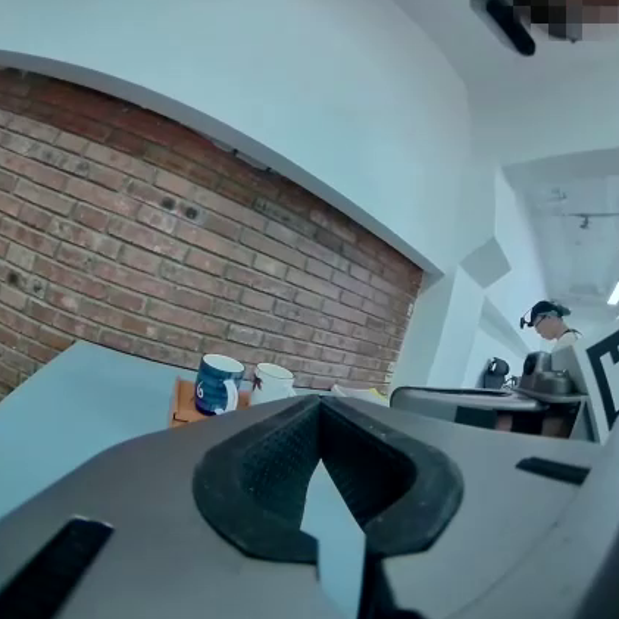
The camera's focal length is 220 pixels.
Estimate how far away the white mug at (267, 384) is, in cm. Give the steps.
True size ≈ 7.0 cm
Opposite edges: (253, 384), (293, 384)
Apparent size = 293 - 253 = 40 px
Distance = focal length * true size / apparent size = 220 * 7.0 / 40 = 38.5 cm
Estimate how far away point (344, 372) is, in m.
0.881
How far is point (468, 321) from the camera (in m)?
1.023
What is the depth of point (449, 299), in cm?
93.3
